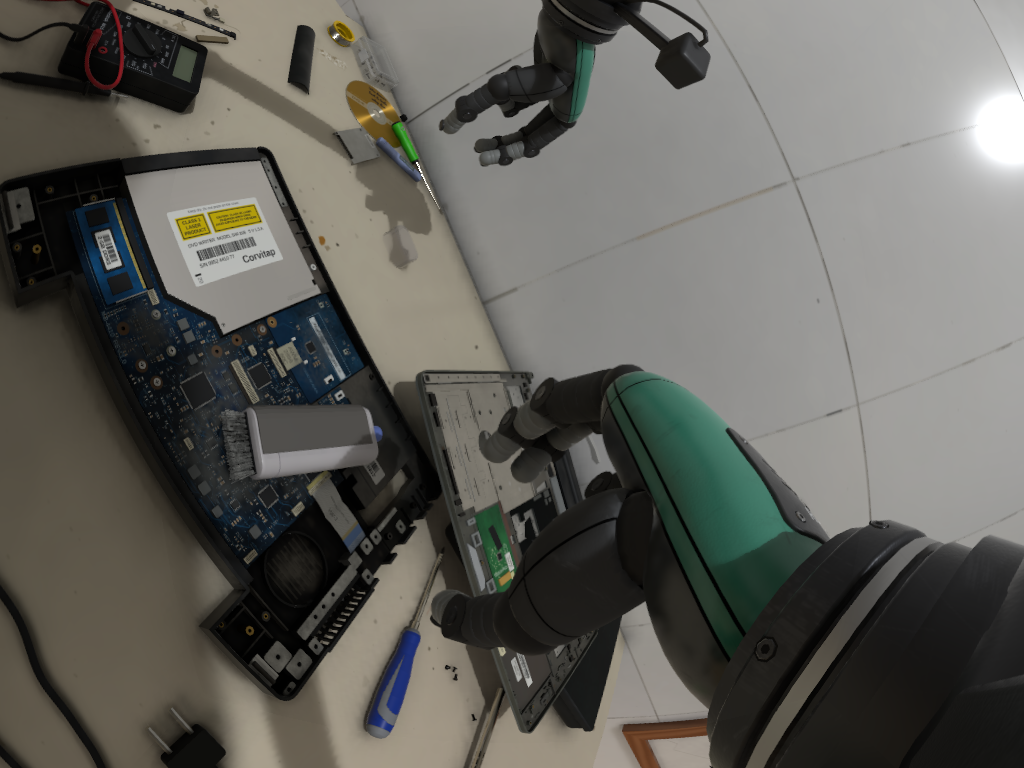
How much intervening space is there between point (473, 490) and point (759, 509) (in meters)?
0.340

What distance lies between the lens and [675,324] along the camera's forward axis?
554 mm

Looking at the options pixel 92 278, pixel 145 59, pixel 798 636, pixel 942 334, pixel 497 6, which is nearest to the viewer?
pixel 798 636

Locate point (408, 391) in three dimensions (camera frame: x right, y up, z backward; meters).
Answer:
(-0.101, -0.007, -0.440)

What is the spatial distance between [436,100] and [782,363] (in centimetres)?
60.0

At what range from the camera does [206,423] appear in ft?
0.760

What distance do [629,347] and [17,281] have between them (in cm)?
61.1

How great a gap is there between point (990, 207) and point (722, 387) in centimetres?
48.8

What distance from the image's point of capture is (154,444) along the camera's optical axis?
0.643 feet

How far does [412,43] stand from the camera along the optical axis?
553mm

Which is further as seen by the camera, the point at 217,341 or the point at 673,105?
the point at 673,105

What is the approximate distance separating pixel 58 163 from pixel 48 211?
4.2cm

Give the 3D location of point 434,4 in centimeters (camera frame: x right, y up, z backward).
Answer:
(-11.8, 57.8, -52.1)

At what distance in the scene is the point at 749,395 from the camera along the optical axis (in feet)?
1.782

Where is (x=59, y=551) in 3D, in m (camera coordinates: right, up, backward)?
(-0.228, -0.084, -0.138)

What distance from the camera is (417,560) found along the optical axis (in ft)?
1.230

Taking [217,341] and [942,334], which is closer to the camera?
[217,341]

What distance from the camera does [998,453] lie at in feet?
1.323

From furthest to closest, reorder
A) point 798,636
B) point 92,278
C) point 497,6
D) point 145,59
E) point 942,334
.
point 497,6 → point 942,334 → point 145,59 → point 92,278 → point 798,636

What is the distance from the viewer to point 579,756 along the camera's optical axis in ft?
1.564

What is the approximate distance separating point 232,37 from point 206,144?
6.77 inches

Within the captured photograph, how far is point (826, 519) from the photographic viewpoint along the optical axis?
21.35 inches

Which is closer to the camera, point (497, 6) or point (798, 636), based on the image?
point (798, 636)
